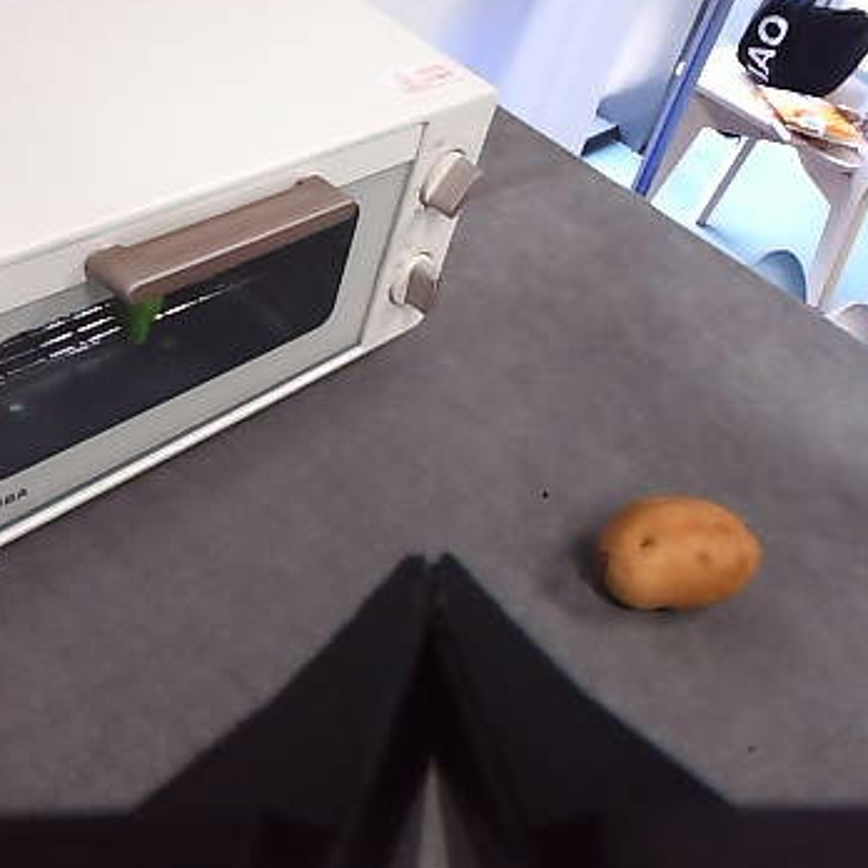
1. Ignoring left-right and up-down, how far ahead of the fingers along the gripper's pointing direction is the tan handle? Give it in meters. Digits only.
0.338
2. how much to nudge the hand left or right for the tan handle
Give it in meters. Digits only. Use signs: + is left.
0.115
